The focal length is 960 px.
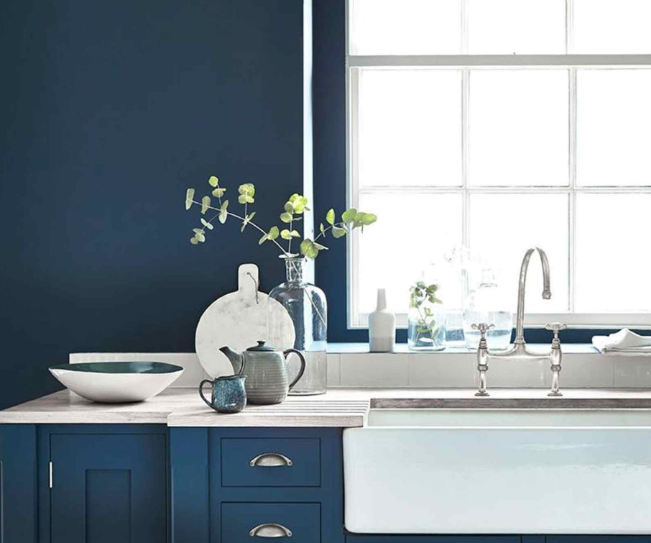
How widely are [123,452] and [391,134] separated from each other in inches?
63.8

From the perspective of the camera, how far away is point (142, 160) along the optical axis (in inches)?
129

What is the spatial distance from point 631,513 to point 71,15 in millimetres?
2380

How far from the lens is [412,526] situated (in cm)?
261

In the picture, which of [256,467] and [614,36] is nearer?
[256,467]

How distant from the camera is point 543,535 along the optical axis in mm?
2605

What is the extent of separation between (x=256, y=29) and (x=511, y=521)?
1.80 m

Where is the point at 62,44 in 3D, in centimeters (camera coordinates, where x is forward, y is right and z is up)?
(330, -90, 78)

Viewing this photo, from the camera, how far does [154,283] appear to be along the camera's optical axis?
130 inches

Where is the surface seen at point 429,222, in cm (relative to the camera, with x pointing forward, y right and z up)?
(365, 39, 19)

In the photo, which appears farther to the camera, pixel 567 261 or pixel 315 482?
pixel 567 261

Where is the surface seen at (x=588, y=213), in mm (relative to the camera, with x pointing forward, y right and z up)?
(3611, 990, 219)

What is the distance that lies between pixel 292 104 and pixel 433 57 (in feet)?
2.18

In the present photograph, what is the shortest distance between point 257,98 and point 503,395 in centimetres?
128

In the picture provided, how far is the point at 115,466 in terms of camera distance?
2729 millimetres

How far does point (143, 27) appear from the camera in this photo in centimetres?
328

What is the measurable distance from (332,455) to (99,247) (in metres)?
1.18

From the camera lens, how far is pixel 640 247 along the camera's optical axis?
3.61 meters

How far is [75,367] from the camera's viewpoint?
295 cm

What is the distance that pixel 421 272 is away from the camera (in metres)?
3.54

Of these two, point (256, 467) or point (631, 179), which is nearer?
point (256, 467)
